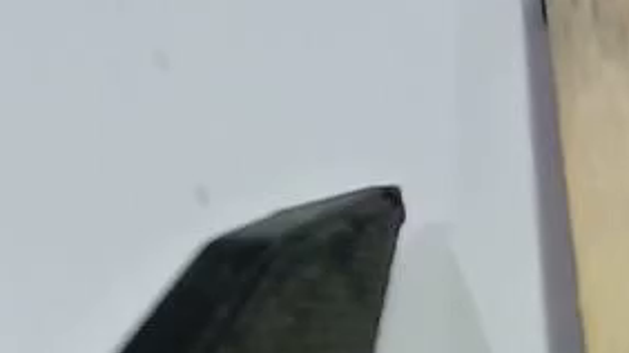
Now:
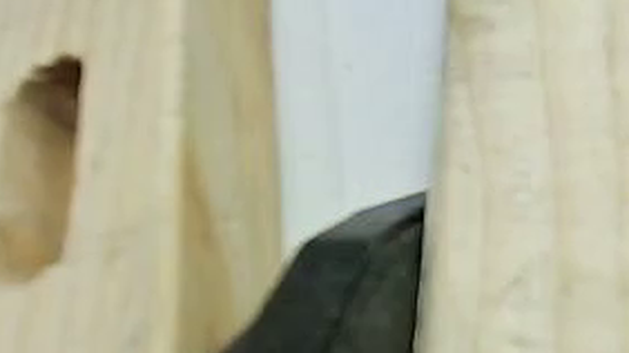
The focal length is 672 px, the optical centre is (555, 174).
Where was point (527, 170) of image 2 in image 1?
out of view
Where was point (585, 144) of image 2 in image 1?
out of view
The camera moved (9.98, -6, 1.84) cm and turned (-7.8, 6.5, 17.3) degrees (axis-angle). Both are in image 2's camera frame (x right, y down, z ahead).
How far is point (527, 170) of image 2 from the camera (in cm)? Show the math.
In image 1: out of view, so can't triangulate
Depth by eye ~ 8.1 cm
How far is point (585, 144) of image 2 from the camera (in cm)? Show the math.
In image 1: out of view, so can't triangulate
Depth by eye ~ 8.1 cm
